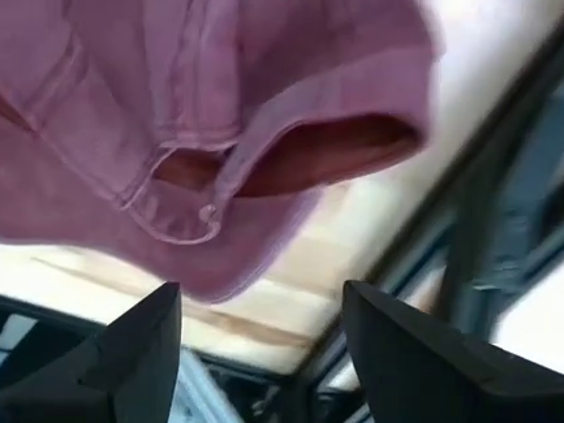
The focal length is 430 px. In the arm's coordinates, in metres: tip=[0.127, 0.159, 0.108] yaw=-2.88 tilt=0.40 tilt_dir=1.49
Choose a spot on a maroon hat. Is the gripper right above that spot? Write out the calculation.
Maroon hat: at (146, 125)
Where the gripper would land: (282, 161)
Gap right in the image ≈ -0.058 m
Gap up in the image ≈ 0.001 m
Image right, in the arm's axes = (cos(yaw), sin(yaw)) = (cos(-2.88), sin(-2.88)) = (-0.966, -0.259)
Image up, in the arm's axes = (-sin(yaw), cos(yaw)) = (0.259, -0.966)
Move = gap right × image right + gap up × image up = -0.058 × (-0.966, -0.259) + 0.001 × (0.259, -0.966) = (0.056, 0.014) m
New position = tip + move = (0.127, 0.159) + (0.056, 0.014) = (0.183, 0.173) m
Length of the move = √(0.056² + 0.014²) = 0.058 m
Lined up (within 0.02 m)? 0.058 ≥ 0.02, so no
